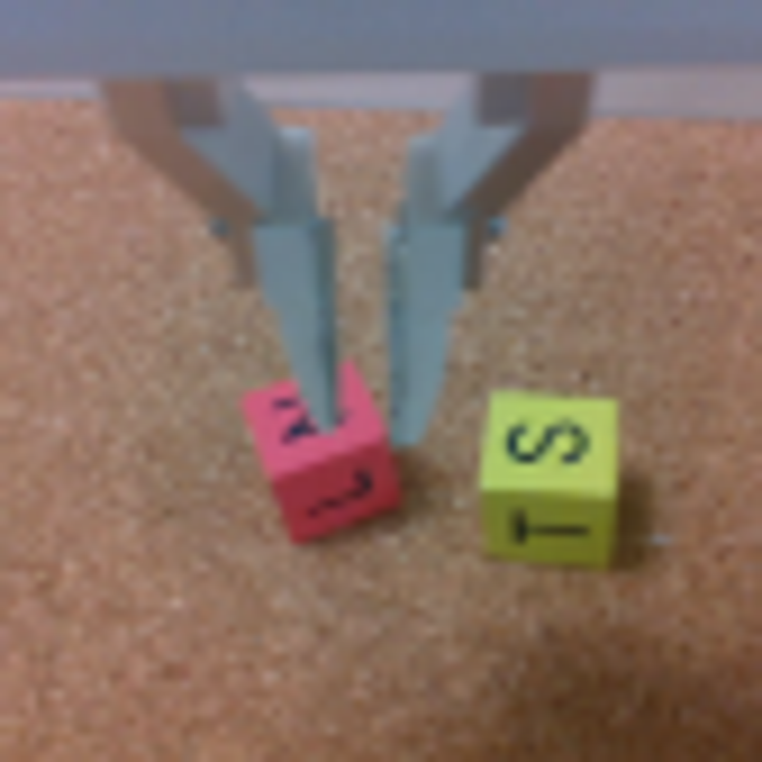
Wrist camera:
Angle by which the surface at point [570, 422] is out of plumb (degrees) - 86°
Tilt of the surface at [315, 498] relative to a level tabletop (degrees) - 90°
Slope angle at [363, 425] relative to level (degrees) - 2°
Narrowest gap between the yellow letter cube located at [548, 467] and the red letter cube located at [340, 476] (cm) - 2.4 cm
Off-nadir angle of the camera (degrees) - 42°
